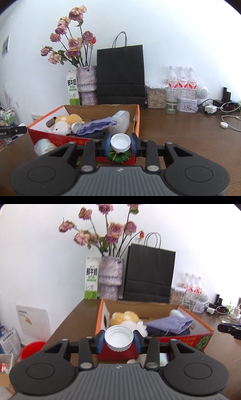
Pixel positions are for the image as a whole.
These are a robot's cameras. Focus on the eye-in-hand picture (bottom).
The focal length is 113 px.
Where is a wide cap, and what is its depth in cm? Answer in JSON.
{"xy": [119, 338], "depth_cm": 13.6}
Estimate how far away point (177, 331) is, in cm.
24.7
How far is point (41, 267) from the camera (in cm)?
64.1
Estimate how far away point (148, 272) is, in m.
0.563
